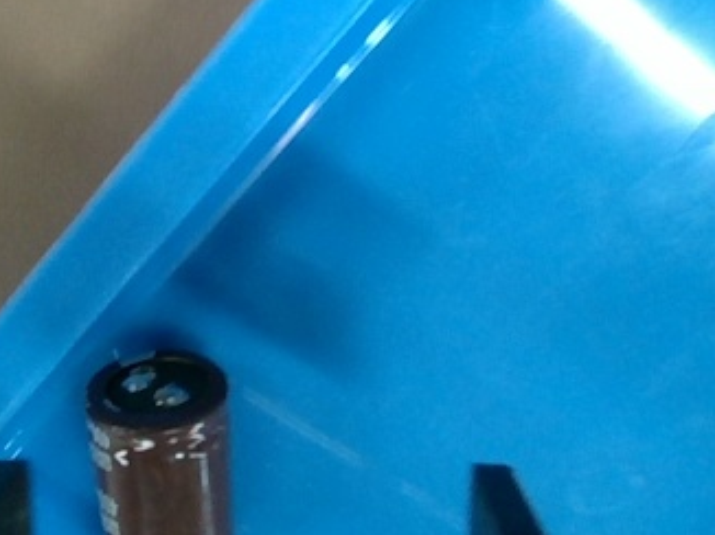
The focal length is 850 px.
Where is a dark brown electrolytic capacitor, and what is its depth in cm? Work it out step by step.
Pixel: (161, 505)
Opposite edges: (99, 509), (230, 501)
Size in the image = sqrt((230 - 99)**2 + (509 - 501)**2) = 131 px
True size ~ 2.7 cm
Distance from the camera = focal length * true size / size in the image = 850 * 2.7 / 131 = 17.5 cm
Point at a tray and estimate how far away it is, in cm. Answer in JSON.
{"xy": [648, 233], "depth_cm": 17.8}
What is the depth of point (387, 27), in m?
0.162
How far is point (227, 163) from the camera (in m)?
0.140
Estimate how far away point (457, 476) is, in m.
0.200
